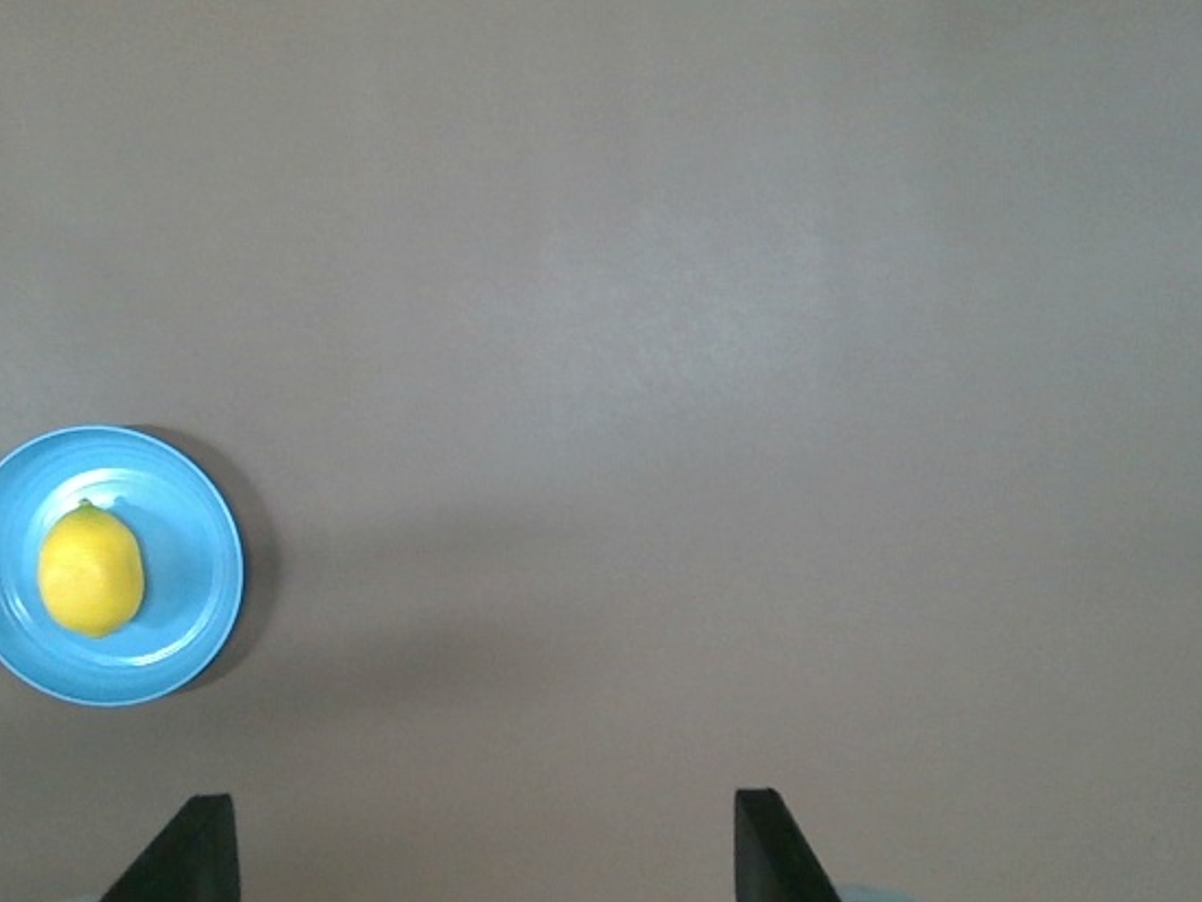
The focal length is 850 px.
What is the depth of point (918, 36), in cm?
57.5
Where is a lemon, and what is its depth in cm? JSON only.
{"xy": [88, 561], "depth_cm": 54.9}
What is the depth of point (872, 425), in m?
0.60
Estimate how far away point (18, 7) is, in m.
0.57
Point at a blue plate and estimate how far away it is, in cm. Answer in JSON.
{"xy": [123, 469], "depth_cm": 59.5}
